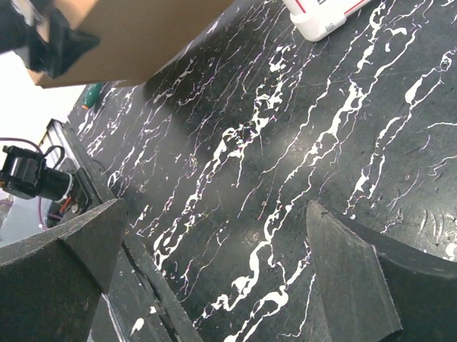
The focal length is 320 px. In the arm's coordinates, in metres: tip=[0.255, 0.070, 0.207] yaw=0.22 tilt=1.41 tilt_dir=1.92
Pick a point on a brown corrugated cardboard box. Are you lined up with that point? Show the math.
Brown corrugated cardboard box: pixel (145, 20)
Spot straight below the gripper: (352, 270)
Error right in the picture ≈ -0.181 m
Error up in the picture ≈ 0.343 m
Picture right, in the arm's axes = (cos(yaw), sin(yaw)) = (cos(0.22), sin(0.22)) = (0.976, 0.218)
Picture up, in the arm's axes = (-sin(yaw), cos(yaw)) = (-0.218, 0.976)
Move = error right · picture right + error up · picture up = -0.181 · (0.976, 0.218) + 0.343 · (-0.218, 0.976) = (-0.251, 0.295) m
Goal = tip + move = (0.255, 0.070) + (-0.251, 0.295) = (0.004, 0.365) m
Distance to move = √((-0.251)² + 0.295²) = 0.387 m
Lined up (within 0.02 m)? 0.387 ≥ 0.02, so no
